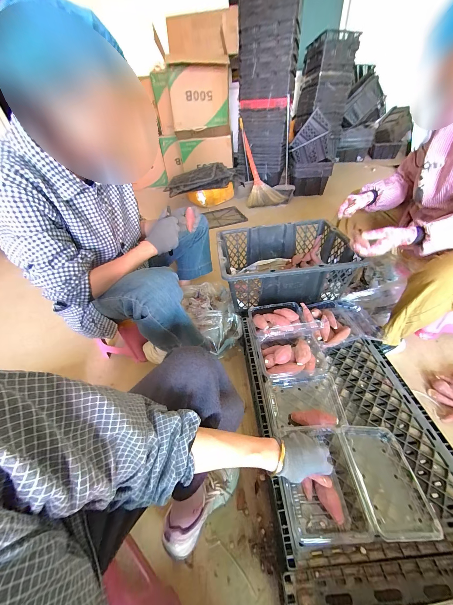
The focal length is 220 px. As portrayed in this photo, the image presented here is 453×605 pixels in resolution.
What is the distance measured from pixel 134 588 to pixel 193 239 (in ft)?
3.44

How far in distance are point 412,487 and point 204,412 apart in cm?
44.3

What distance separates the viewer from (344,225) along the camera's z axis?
103.3cm

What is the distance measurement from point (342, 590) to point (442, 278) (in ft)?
2.23

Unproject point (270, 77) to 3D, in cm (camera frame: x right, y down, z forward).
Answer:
(40.6, -209.7, 208.2)

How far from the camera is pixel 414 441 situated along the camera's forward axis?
0.50 metres

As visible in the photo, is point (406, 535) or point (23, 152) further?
point (23, 152)

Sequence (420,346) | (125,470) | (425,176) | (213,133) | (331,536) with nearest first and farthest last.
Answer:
(125,470)
(331,536)
(425,176)
(420,346)
(213,133)

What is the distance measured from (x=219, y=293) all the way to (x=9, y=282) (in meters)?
1.95

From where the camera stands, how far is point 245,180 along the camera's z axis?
257.0 cm

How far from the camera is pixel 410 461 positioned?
475 millimetres

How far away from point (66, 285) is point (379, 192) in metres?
1.07

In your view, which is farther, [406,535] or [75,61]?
[75,61]

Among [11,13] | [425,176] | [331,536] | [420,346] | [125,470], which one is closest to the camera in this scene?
[125,470]

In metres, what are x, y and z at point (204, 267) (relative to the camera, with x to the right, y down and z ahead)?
(-0.115, -0.182, 1.163)

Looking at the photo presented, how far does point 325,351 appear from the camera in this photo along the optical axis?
0.70 m

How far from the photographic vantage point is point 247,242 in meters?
1.03

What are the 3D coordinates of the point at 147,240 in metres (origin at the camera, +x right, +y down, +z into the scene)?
(-0.234, -0.184, 0.663)

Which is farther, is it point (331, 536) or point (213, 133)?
point (213, 133)

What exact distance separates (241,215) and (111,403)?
2110 mm

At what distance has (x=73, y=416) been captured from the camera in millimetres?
213

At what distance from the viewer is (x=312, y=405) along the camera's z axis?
575 mm

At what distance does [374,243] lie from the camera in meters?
0.63
